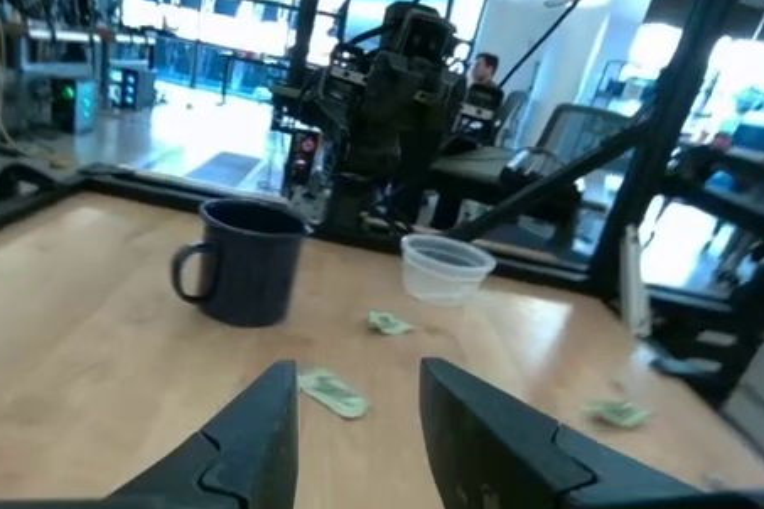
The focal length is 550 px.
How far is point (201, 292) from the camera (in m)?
0.497
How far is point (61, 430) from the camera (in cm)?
32.8
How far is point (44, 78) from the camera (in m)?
4.303
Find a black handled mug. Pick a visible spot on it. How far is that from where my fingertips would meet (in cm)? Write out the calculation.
Where the fingertips would meet: pixel (355, 376), depth: about 11.0 cm
Black handled mug: pixel (260, 280), depth: about 47.6 cm
Forward = object depth - fingertip depth = 47.6 - 11.0 = 36.6 cm
Right of the fingertips: about -4.9 cm
Down from the fingertips: about -1.9 cm
Distance = sqrt(forward^2 + right^2 + down^2) = sqrt(36.6^2 + (-4.9)^2 + (-1.9)^2) = 37.0 cm
